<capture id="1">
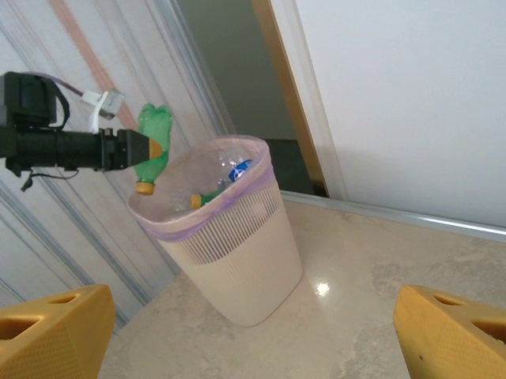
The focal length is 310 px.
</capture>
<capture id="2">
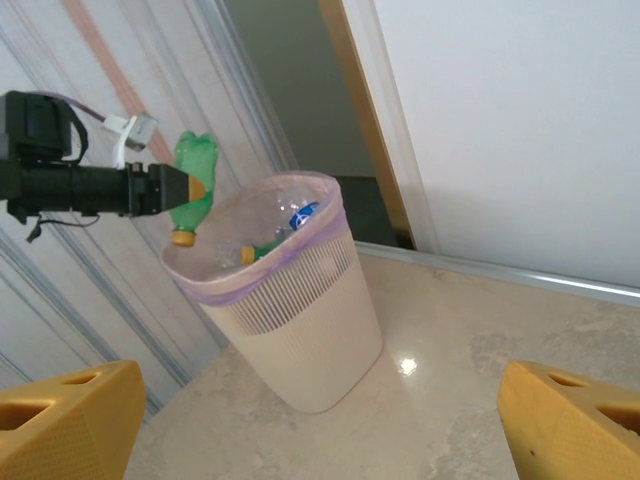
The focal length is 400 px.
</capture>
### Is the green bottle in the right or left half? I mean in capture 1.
left

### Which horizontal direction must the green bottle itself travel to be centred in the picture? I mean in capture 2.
right

